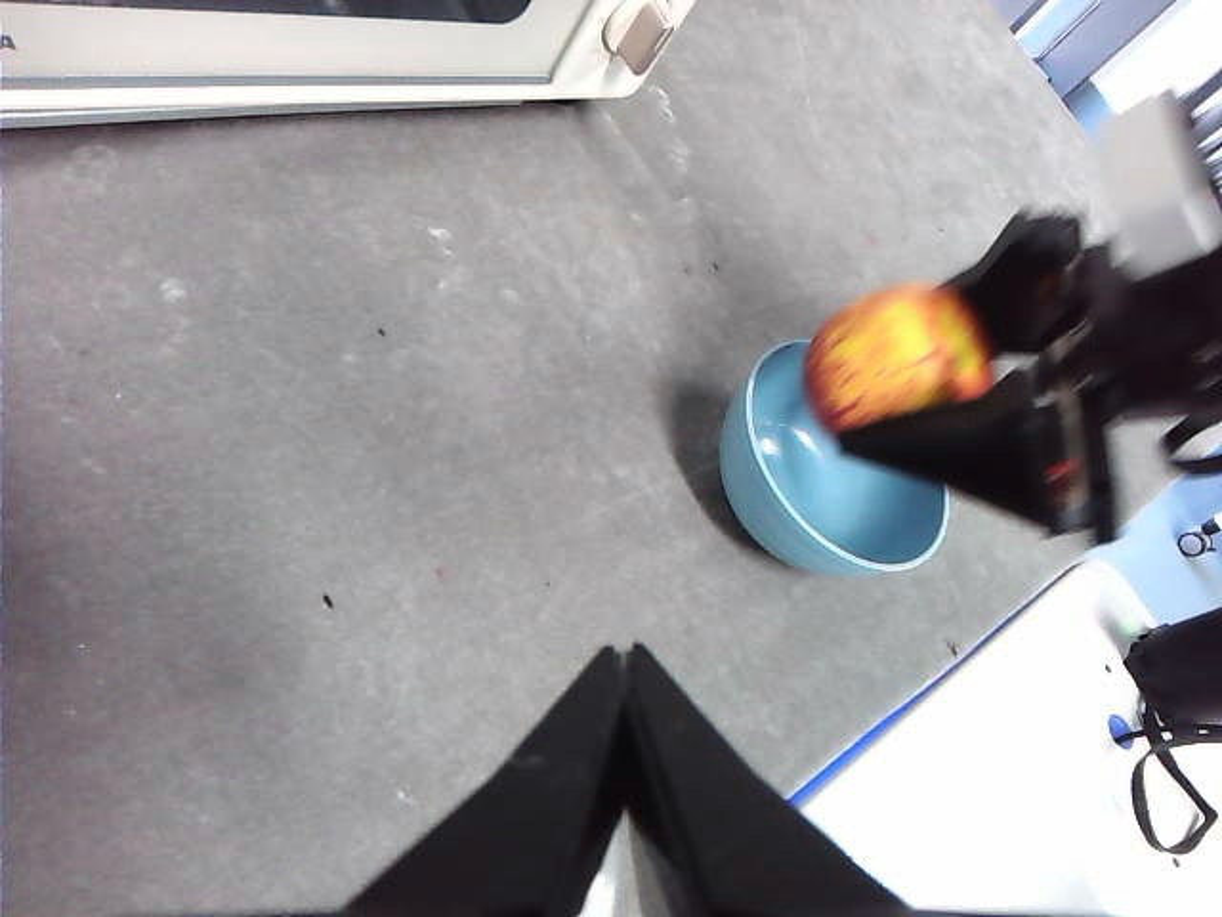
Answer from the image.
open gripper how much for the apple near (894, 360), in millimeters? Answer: Approximately 49 mm.
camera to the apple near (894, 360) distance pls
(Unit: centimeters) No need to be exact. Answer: Depth: 33 cm.
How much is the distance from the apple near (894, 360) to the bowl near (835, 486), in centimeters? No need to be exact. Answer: My estimate is 15 cm.
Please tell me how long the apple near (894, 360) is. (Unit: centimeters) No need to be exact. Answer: Somewhere around 7 cm.
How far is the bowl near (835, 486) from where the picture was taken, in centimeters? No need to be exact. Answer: Around 46 cm.
